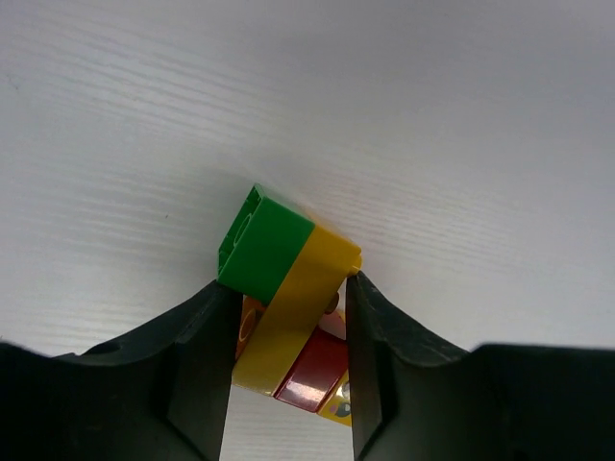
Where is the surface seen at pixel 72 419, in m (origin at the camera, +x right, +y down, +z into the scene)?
(-0.029, 0.023, 0.046)

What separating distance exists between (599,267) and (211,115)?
0.674 ft

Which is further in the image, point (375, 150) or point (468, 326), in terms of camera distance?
point (468, 326)

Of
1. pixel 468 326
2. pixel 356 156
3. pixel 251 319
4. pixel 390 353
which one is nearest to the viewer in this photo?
pixel 390 353

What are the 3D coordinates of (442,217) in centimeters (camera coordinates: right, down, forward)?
(6.3, -0.9, 17.0)

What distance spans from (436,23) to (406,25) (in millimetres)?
13

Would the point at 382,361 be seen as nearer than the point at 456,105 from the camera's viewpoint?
Yes

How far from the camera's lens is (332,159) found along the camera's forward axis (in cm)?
15.5

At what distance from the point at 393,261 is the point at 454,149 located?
0.056 metres

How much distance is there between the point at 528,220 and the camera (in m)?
0.179

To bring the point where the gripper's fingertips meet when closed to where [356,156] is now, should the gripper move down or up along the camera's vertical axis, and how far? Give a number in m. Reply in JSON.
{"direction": "up", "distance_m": 0.050}

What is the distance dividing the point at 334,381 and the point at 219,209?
80 millimetres

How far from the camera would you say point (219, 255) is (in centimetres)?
14.1

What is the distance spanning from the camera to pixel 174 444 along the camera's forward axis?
7.6 centimetres

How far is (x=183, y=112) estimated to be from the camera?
141 millimetres

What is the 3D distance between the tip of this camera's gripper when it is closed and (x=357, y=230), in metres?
0.038

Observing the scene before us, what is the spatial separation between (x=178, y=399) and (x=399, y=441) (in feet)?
0.141

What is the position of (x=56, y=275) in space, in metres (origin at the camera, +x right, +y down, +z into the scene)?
(-0.096, 0.015, 0.144)

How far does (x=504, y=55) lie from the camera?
6.32 inches

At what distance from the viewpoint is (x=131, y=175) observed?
0.465ft

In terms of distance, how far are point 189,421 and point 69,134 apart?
0.367ft

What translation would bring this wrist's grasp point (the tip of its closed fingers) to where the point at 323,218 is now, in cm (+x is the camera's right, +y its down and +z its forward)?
(1.4, -2.4, 1.0)

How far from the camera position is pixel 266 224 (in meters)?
0.119

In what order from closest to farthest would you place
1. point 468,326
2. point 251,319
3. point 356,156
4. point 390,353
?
point 390,353, point 251,319, point 356,156, point 468,326

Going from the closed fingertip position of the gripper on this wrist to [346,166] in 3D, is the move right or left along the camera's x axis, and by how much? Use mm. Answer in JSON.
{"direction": "right", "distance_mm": 23}

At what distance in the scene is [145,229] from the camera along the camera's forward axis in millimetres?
147

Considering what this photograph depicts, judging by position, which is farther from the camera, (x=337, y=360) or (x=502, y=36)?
(x=502, y=36)
